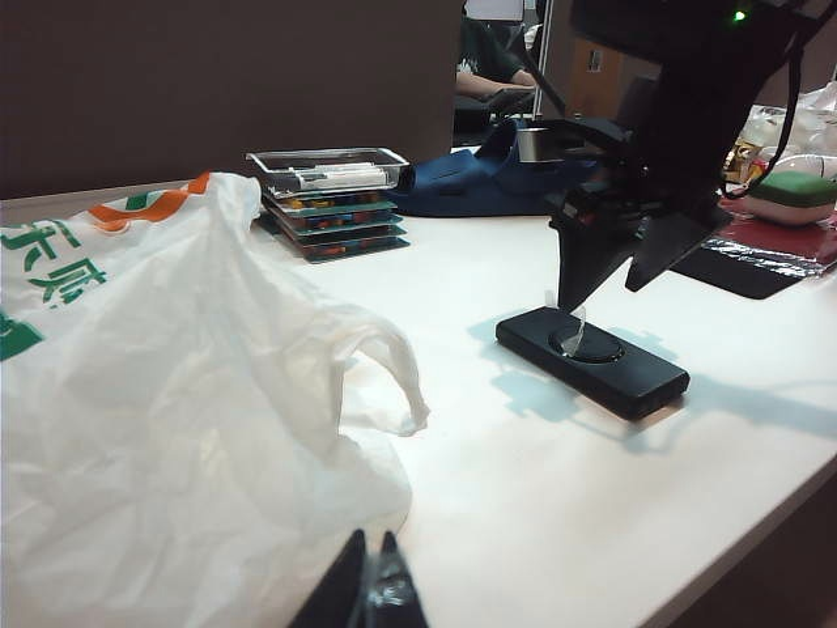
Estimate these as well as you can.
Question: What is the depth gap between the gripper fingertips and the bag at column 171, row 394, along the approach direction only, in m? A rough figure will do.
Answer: around 0.14 metres

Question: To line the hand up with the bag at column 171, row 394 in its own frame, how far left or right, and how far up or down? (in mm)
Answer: 100 millimetres left; 70 millimetres down

